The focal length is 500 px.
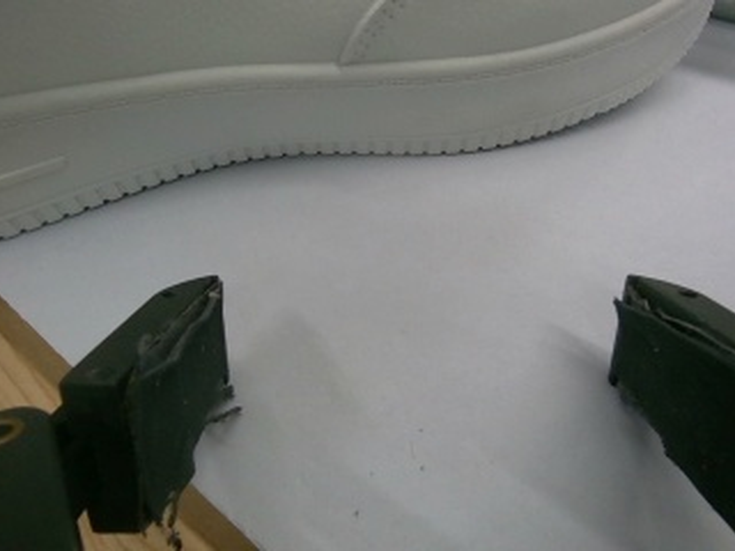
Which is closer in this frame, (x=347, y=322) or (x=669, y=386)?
(x=669, y=386)

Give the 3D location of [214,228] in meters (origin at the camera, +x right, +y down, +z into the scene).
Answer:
(-0.040, -0.012, 0.130)

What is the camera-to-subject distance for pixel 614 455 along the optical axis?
92 mm

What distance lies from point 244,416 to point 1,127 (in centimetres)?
8.2

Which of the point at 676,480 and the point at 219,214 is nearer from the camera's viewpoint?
the point at 676,480

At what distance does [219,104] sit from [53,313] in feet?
0.205

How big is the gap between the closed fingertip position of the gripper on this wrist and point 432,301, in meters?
0.005

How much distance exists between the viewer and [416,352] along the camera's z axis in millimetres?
107

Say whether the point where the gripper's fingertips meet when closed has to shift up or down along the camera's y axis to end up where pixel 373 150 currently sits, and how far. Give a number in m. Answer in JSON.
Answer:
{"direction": "up", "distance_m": 0.042}

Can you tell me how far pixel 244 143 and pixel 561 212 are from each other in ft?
0.282

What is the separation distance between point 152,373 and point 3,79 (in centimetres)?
8.1

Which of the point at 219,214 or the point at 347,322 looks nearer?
the point at 347,322

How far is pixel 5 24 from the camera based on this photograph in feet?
0.311

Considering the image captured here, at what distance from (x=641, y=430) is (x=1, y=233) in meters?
0.154

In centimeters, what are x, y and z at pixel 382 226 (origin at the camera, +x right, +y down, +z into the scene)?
(0.4, -1.3, 12.9)

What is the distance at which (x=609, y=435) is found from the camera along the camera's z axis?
0.311ft

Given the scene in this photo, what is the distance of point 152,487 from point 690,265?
123 mm

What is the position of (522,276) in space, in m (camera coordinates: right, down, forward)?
(0.037, 0.000, 0.118)

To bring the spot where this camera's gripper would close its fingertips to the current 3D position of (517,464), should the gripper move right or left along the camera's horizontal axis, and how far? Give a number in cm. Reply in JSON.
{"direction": "right", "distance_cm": 1.7}

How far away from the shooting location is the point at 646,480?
90 mm

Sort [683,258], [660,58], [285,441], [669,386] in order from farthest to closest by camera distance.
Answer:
[660,58]
[683,258]
[285,441]
[669,386]

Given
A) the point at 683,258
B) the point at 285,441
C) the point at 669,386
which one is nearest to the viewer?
the point at 669,386

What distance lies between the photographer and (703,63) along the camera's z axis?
0.569 ft

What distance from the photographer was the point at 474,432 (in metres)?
0.096

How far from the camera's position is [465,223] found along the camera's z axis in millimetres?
129

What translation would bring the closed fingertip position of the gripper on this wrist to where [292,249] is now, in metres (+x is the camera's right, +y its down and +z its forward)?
(-0.029, -0.013, 0.013)

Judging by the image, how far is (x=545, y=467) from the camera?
9.2cm
